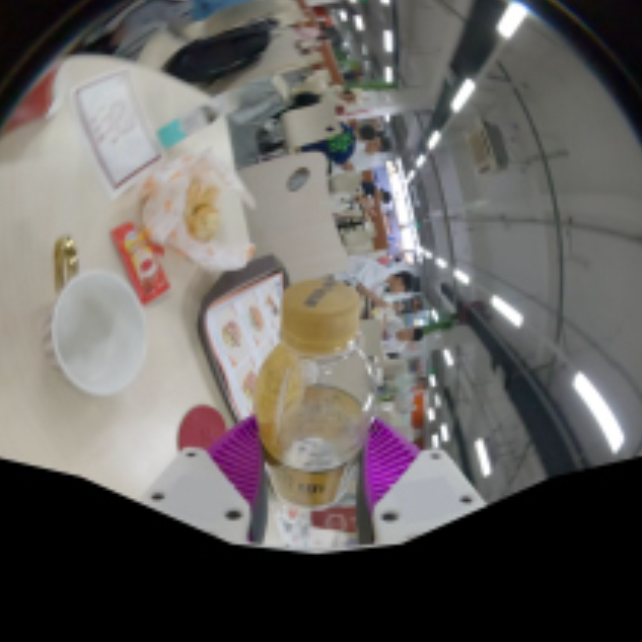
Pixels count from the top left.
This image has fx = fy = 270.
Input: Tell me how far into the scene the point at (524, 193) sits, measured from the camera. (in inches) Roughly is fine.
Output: Approximately 111 inches.
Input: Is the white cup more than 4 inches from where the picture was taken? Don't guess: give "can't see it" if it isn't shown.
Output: yes
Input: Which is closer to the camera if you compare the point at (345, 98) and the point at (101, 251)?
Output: The point at (101, 251), it seems.
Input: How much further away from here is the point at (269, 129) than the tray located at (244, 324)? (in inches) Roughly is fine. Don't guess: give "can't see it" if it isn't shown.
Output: The point at (269, 129) is 75 inches farther back.
